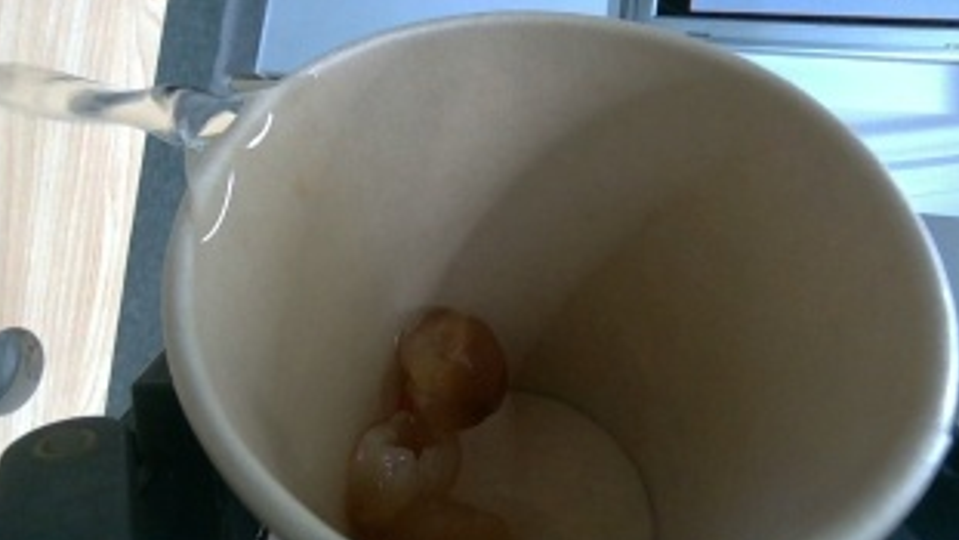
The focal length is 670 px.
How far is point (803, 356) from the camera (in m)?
0.090
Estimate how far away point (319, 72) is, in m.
0.089
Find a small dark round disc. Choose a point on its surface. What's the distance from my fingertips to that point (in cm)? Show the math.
Where the fingertips would meet: pixel (507, 313), depth ≈ 11.2 cm
Small dark round disc: pixel (4, 368), depth ≈ 37.2 cm
Forward = object depth - fingertip depth = 37.2 - 11.2 = 26.0 cm
Right of the fingertips ≈ -26.0 cm
Down from the fingertips ≈ 5.0 cm
Total distance = √(forward² + right² + down²) = √(26.0² + (-26.0)² + 5.0²) = 37.1 cm
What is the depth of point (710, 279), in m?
0.113
